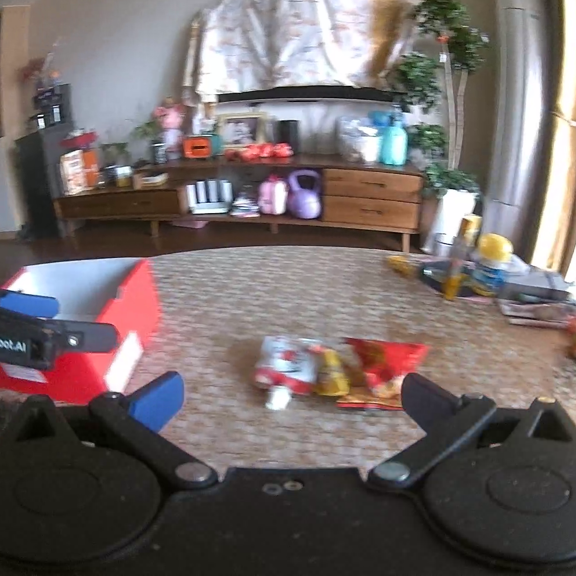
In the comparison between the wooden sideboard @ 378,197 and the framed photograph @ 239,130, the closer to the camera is the wooden sideboard.
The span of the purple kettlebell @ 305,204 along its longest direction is 0.27 m.
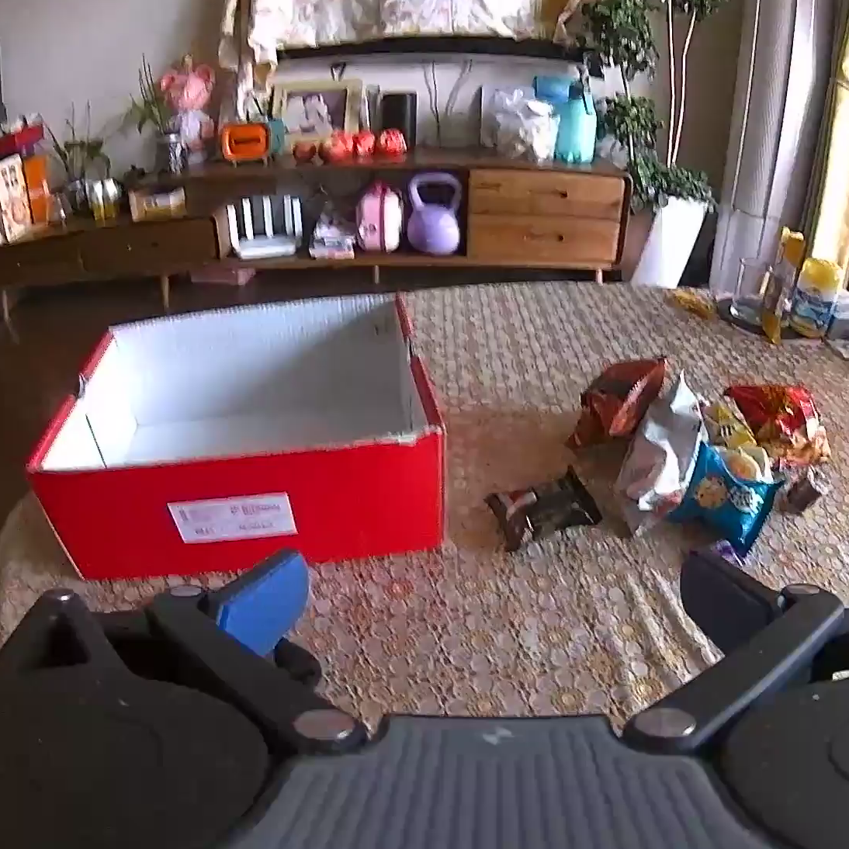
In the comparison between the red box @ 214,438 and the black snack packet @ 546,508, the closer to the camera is the black snack packet.
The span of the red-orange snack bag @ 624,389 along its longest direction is 0.09 m.
